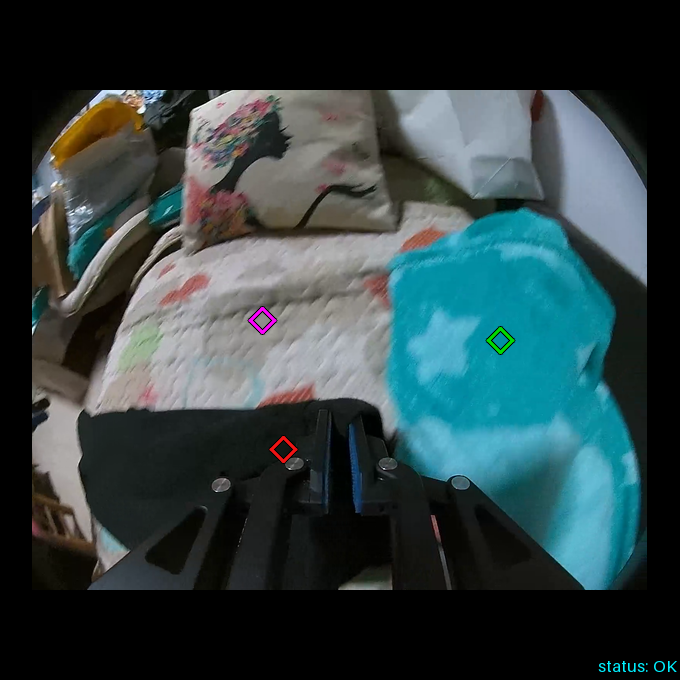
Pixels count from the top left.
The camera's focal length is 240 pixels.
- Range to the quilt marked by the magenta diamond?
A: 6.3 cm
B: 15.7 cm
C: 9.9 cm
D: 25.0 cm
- D: 25.0 cm
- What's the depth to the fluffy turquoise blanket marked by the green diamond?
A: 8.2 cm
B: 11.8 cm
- B: 11.8 cm
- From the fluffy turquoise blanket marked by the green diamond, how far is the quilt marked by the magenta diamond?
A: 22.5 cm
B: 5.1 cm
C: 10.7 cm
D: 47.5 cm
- A: 22.5 cm
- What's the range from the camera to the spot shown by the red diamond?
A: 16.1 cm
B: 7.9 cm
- A: 16.1 cm
